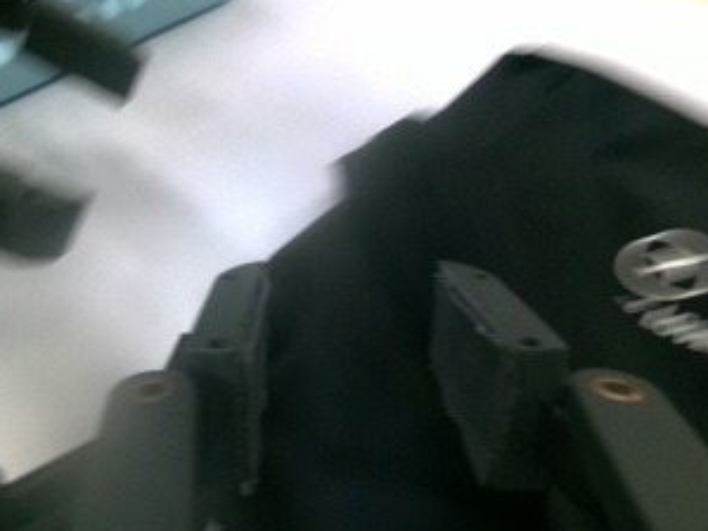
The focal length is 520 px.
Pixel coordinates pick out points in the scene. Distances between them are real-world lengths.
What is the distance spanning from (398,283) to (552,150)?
9.0 cm

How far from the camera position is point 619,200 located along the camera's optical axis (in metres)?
0.194

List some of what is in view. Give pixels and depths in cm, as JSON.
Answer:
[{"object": "small pale logo", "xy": [673, 273], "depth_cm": 17.5}, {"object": "cloth", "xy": [571, 202], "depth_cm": 19.4}]

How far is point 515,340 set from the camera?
7.5 cm

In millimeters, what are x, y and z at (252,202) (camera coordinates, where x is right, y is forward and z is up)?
(-41, 203, 25)

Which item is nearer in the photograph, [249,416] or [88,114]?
[249,416]

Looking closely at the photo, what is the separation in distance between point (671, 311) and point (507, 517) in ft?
0.295

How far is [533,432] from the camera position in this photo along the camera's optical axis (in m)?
0.075

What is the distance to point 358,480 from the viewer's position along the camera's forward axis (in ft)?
0.396

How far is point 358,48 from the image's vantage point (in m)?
0.267

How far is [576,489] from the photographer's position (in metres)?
0.064

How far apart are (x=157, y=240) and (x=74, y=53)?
74mm

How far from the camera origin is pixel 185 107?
0.241 m

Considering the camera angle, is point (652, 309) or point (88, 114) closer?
point (652, 309)

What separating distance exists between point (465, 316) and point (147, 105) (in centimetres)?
21.5

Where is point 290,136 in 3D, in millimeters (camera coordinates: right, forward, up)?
(-29, 226, 57)

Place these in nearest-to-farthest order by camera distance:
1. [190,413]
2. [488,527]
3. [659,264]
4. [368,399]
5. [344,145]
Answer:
[190,413] < [488,527] < [368,399] < [659,264] < [344,145]

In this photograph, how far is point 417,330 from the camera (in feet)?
0.535
